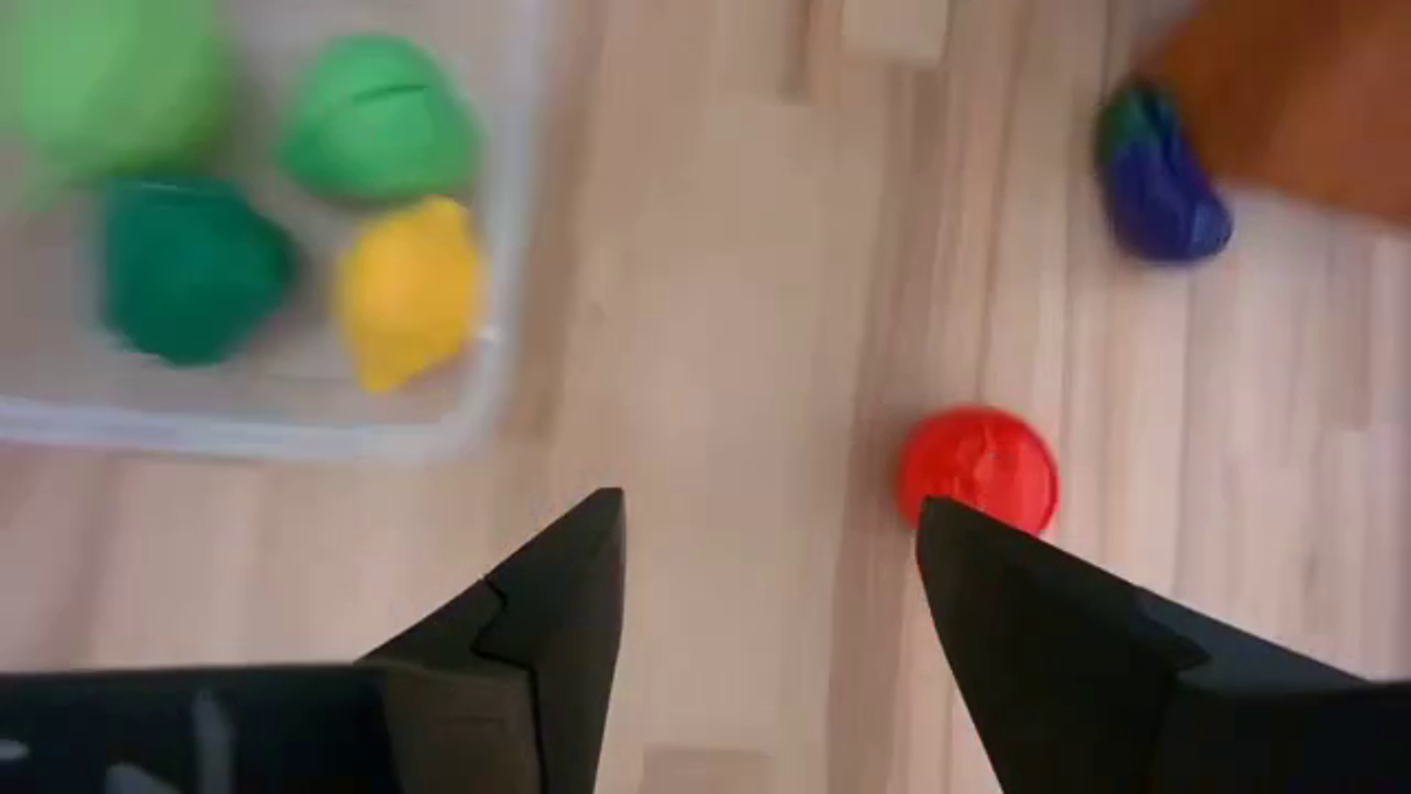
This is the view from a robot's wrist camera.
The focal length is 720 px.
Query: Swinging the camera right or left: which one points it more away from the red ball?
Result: left
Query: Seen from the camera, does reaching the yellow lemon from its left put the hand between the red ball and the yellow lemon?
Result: no
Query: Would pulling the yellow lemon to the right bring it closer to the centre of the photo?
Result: yes
